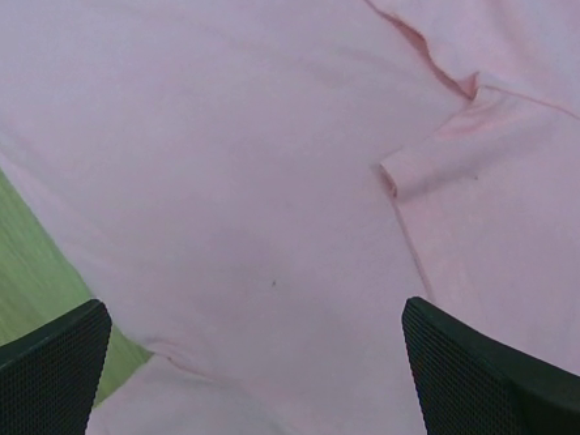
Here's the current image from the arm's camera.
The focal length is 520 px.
Is the gap between the fingertips and the pink t-shirt near (209, 109) smaller than 30 cm?
a: Yes b: No
-> a: Yes
